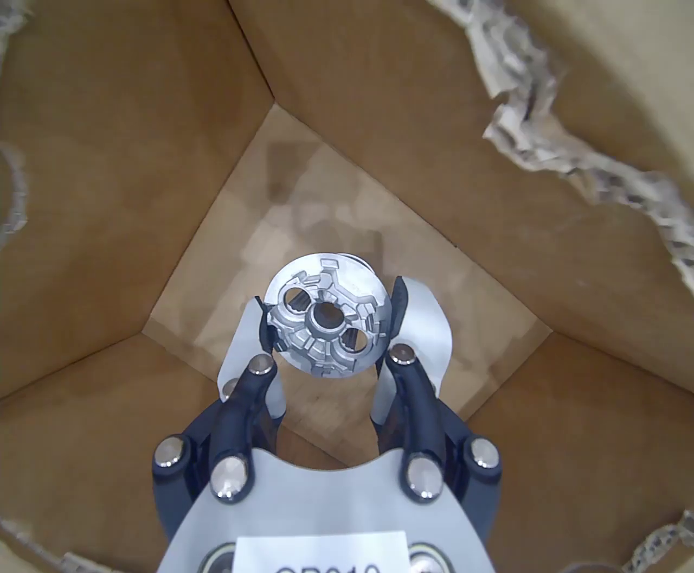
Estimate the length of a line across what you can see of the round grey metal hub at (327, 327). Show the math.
Real span ≈ 5.2 cm
Endpoints: (327, 253), (327, 376)
Span in the image = 376 - 253 = 123 px
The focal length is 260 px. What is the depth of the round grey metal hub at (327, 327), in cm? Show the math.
Distance from the camera = focal length × real span / span in the image = 260 × 5.2 / 123 = 11.0 cm
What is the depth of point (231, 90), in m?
0.139
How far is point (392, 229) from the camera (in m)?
0.208
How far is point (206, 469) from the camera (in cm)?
7.0
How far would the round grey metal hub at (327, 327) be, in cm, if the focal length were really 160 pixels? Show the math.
Distance from the camera = focal length × real span / span in the image = 160 × 5.2 / 123 = 6.8 cm
